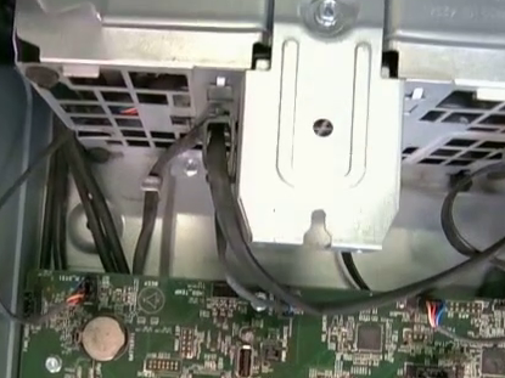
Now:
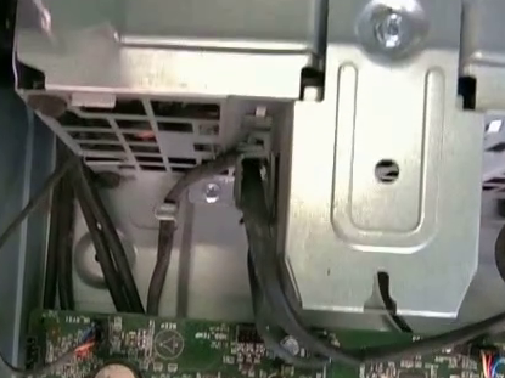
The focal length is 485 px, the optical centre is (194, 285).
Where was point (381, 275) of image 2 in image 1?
[319, 212]
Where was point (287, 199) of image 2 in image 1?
[241, 152]
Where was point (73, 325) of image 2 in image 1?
[66, 283]
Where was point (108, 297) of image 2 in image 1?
[98, 260]
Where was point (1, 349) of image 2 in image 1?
[2, 297]
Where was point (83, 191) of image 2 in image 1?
[76, 163]
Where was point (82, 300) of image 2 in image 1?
[74, 264]
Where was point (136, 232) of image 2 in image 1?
[124, 203]
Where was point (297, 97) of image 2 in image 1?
[249, 68]
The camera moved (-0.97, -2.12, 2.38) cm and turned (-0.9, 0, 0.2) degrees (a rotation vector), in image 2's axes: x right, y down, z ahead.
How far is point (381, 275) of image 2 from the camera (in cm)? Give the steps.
Same point in image 1: (319, 212)
Lens distortion: small
With the camera's turn undone = (319, 212) rotated by (0.9, 0, -0.2) degrees = (319, 204)
Parallax in y = 204 - 275 = -71 px
Pixels from centre = 204 - 285 = -81 px
Depth = (focal length * move down - pixels from centre * move ahead) / parallax = (485 * (-2.12) - (-81) * 2.38) / (-71) = (-1028.2 - (-192.78)) / (-71) = -835.42 / (-71) = 11.8 cm
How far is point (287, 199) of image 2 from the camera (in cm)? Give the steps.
Same point in image 1: (241, 152)
Lens distortion: small
With the camera's turn undone = (241, 152) rotated by (0.9, 0, -0.2) degrees = (241, 144)
Parallax in y = 144 - 199 = -55 px
Pixels from centre = 144 - 285 = -141 px
Depth = (focal length * move down - pixels from centre * move ahead) / parallax = (485 * (-2.12) - (-141) * 2.38) / (-55) = (-1028.2 - (-335.58)) / (-55) = -692.62 / (-55) = 12.6 cm
